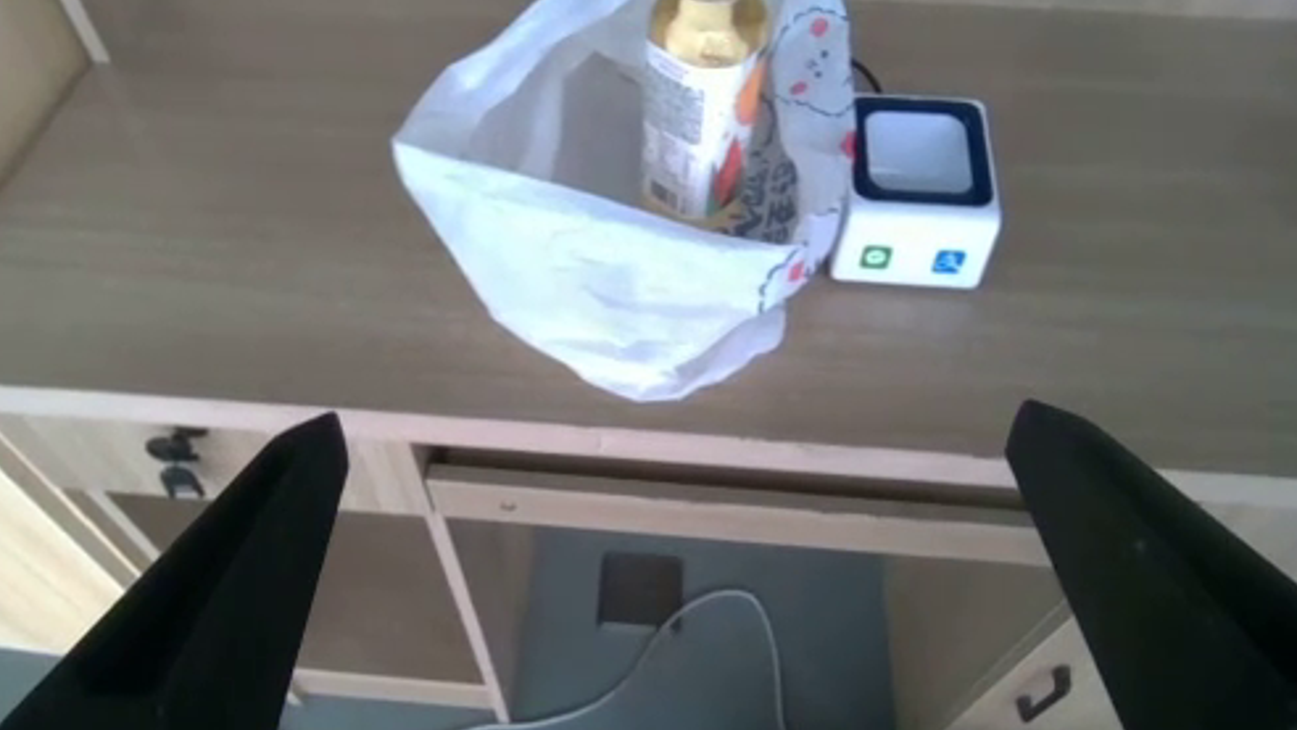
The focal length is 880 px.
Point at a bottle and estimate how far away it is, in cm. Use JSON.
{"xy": [707, 40], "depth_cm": 47.9}
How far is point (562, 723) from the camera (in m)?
1.127
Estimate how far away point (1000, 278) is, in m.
0.566
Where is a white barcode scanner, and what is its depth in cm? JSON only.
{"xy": [923, 212], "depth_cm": 52.0}
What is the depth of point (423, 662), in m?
1.054
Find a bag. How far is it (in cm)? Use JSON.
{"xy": [636, 296], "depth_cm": 46.7}
